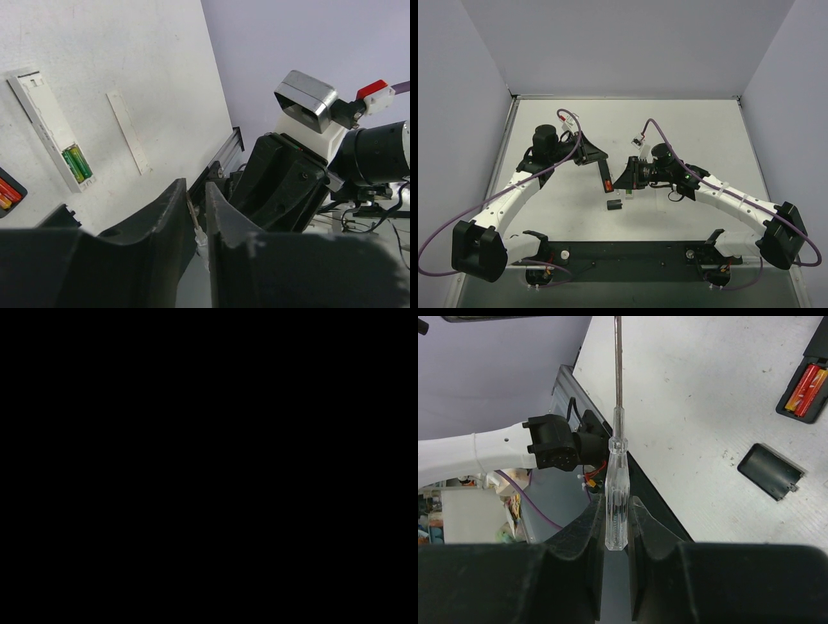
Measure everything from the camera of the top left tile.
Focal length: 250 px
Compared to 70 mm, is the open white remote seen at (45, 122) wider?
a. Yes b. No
b
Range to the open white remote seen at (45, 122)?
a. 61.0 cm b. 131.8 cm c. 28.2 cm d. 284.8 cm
c
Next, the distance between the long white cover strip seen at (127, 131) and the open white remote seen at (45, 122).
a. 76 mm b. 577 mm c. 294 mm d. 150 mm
d
